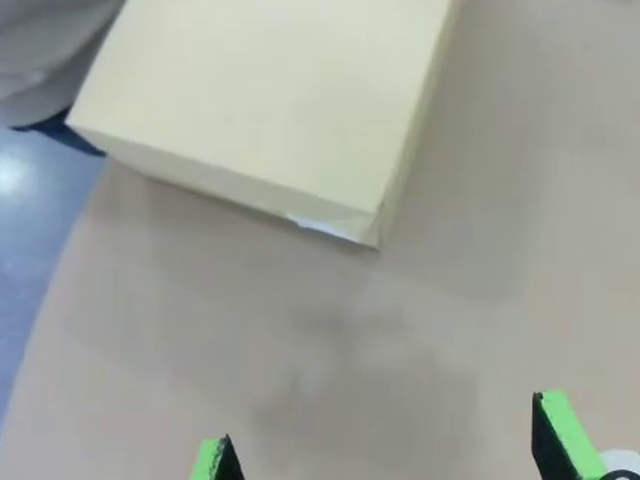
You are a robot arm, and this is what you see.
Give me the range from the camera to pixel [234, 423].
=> roughly 40.4 centimeters
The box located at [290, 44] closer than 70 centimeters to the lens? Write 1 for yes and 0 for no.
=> 1
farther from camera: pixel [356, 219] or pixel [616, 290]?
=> pixel [616, 290]
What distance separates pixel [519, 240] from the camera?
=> roughly 40.7 centimeters
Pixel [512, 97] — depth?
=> roughly 43.0 centimeters
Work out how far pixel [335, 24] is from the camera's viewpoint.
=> roughly 32.4 centimeters
